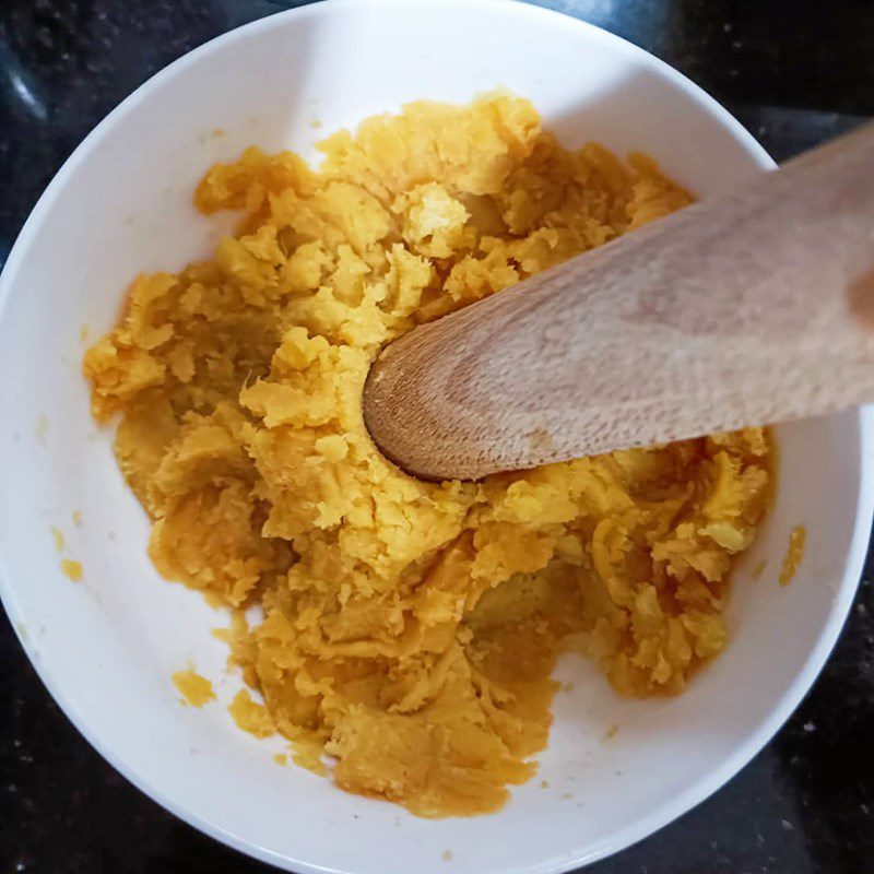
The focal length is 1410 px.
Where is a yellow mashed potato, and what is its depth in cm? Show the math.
Location: (368, 538)
Edge pixels: (292, 155), (527, 778)
Span in pixels = √((527 - 292)² + (778 - 155)²) = 666 px
Real span ≈ 14.0 cm
Depth = focal length × real span / span in pixels = 1410 × 14.0 / 666 = 29.6 cm
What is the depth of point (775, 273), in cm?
19.7
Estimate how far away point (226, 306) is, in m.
0.303
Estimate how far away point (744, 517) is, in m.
0.288
